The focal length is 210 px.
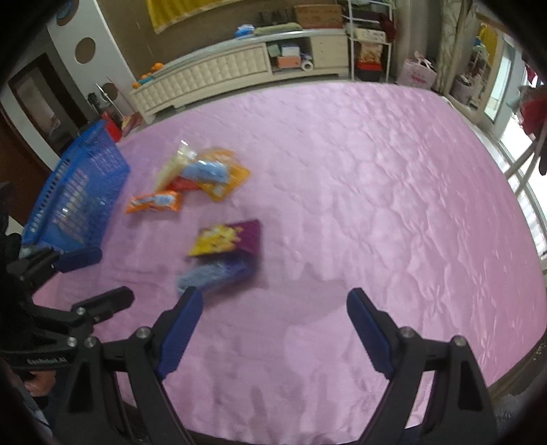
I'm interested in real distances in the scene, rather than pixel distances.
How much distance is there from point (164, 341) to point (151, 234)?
23.8 centimetres

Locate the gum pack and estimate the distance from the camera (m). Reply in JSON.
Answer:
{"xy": [215, 274], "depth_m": 0.196}

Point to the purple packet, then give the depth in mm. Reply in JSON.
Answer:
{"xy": [229, 240], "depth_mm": 204}

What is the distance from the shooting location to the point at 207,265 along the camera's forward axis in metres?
0.200

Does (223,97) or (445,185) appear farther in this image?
(223,97)

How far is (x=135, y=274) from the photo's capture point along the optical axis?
0.766 feet

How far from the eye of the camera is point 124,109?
1.390 m

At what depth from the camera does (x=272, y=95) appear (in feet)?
1.216

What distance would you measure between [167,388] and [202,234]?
0.182m

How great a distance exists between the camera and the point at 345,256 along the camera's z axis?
20.0 cm

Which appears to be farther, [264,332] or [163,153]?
[163,153]

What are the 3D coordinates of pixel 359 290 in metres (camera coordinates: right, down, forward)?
(0.045, 0.031, 0.103)

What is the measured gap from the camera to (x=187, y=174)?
24.9 centimetres

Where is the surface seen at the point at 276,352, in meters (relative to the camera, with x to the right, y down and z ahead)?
(0.001, 0.108, 0.168)

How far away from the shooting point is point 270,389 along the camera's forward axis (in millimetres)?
151

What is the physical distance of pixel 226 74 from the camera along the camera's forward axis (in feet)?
3.751

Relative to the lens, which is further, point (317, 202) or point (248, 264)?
point (317, 202)

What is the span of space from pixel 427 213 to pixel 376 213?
7.1 cm

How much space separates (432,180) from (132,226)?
0.446m
